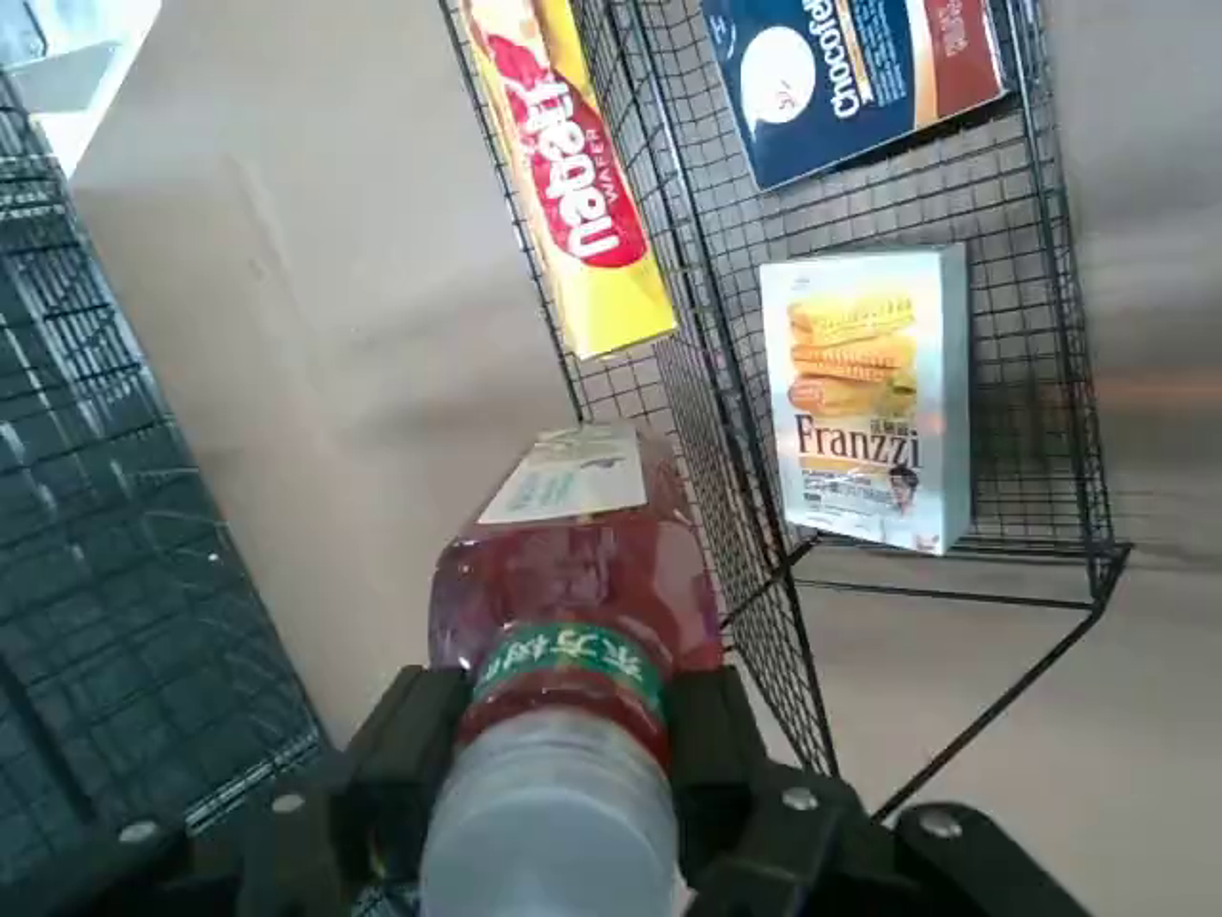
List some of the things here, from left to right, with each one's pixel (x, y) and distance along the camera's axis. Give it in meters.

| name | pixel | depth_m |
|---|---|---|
| black wire basket | [144, 669] | 1.442 |
| yellow snack box | [587, 230] | 0.243 |
| dark blue snack box | [812, 86] | 0.332 |
| white Franzzi box | [867, 352] | 0.374 |

